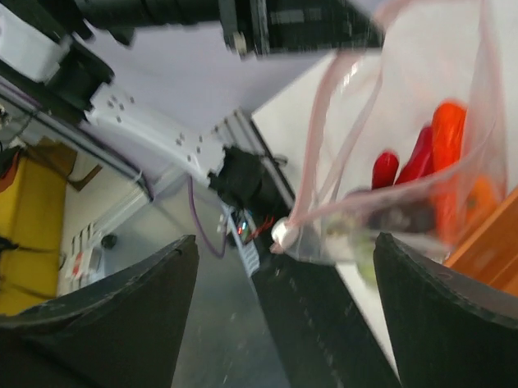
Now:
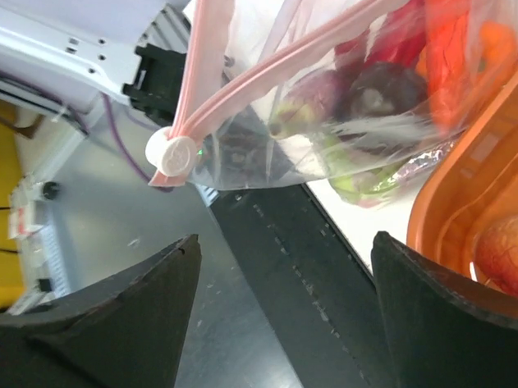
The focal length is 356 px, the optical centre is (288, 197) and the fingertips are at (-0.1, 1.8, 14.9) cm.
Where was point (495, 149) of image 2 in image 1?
[486, 261]
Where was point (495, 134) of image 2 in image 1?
[492, 249]
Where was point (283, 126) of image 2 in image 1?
[334, 229]
